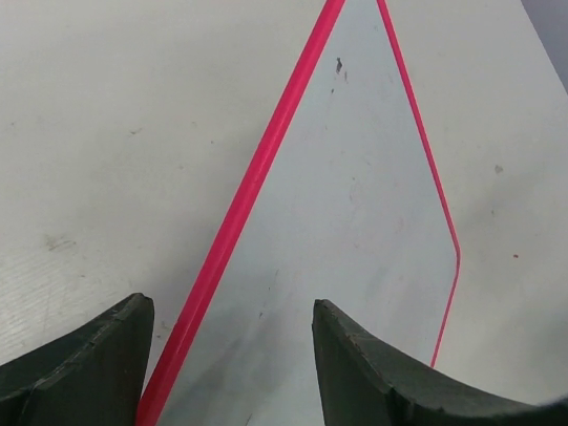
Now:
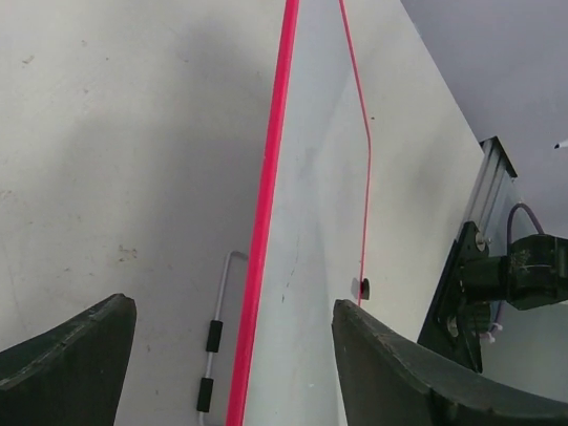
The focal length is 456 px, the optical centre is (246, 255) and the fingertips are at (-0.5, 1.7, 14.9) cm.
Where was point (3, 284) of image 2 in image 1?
[35, 327]
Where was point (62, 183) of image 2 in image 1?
[126, 246]
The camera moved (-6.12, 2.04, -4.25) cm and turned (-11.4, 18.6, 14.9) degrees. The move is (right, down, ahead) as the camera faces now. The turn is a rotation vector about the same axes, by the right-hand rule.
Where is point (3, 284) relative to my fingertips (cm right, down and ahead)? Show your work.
Match in image 1: (35, 327)
Lens distortion: small
With the camera's turn undone = (35, 327) rotated by (11.4, -18.6, -14.9) degrees = (-152, 326)
Shift in x = -152 − 3 = -155 px
Pixels from centre = -152 − 246 = -398 px
Depth = (focal length × move right − pixels from centre × move ahead) / shift = (456 × (-6.12) − (-398) × (-4.25)) / (-155) = (-2790.72 − 1691.5) / (-155) = -4482.22 / (-155) = 28.9 cm
Right of the camera = (x − centre x) × depth / focal length = (3 − 246) × 28.9 / 456 = -15.4 cm
Down from the camera = (y − centre y) × depth / focal length = (284 − 255) × 28.9 / 456 = 1.8 cm
From the fingertips = (right, down, depth) − fingertips = (-15.4, 1.8, 28.9) − (-0.5, 1.7, 14.9) = (-14.9, 0.1, 14.0) cm
Would closing now pinch that exact spot? no
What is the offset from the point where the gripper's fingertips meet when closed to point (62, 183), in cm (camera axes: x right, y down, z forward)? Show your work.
Match in image 1: (126, 246)
Lens distortion: small
With the camera's turn undone = (126, 246) rotated by (11.4, -18.6, -14.9) degrees = (-68, 204)
Shift in x = -68 − 62 = -130 px
Pixels from centre = -68 − 246 = -314 px
Depth = (focal length × move right − pixels from centre × move ahead) / shift = (456 × (-6.12) − (-314) × (-4.25)) / (-130) = (-2790.72 − 1334.5) / (-130) = -4125.22 / (-130) = 31.7 cm
Right of the camera = (x − centre x) × depth / focal length = (62 − 246) × 31.7 / 456 = -12.8 cm
Down from the camera = (y − centre y) × depth / focal length = (183 − 255) × 31.7 / 456 = -5.0 cm
From the fingertips = (right, down, depth) − fingertips = (-12.8, -5.0, 31.7) − (-0.5, 1.7, 14.9) = (-12.3, -6.7, 16.8) cm
Would closing now pinch that exact spot? no
